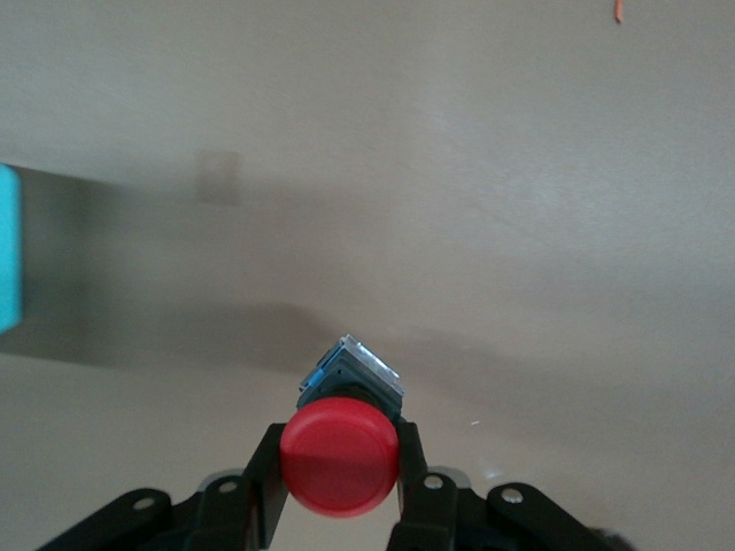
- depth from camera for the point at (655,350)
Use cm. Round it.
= 27
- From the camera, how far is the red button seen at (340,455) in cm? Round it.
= 14
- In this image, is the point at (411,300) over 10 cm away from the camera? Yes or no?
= yes
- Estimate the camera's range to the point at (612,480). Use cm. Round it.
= 29
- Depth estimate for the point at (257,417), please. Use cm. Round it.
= 28
